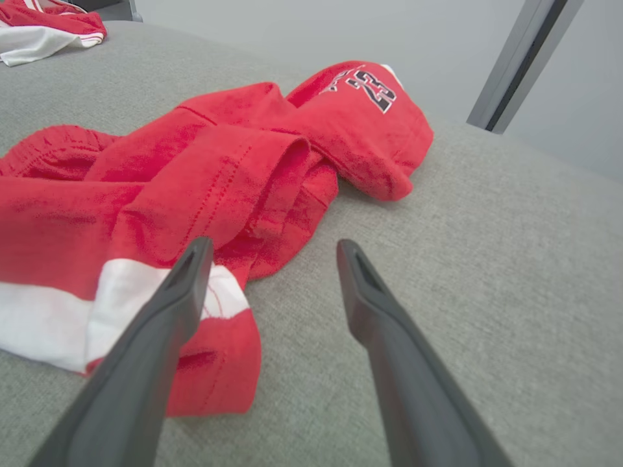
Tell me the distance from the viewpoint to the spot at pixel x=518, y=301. Around 0.164 m.
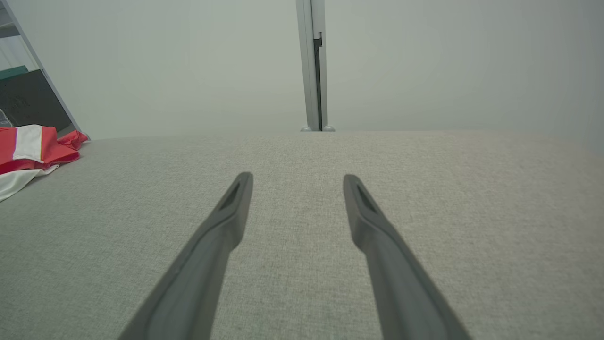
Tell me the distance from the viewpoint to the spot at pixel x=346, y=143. Around 0.363 m.
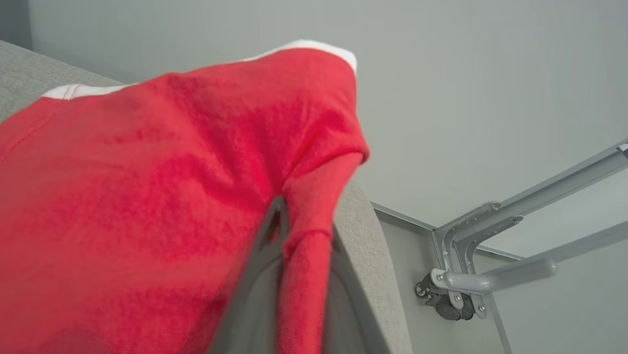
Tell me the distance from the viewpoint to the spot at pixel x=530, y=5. Around 0.406 m.
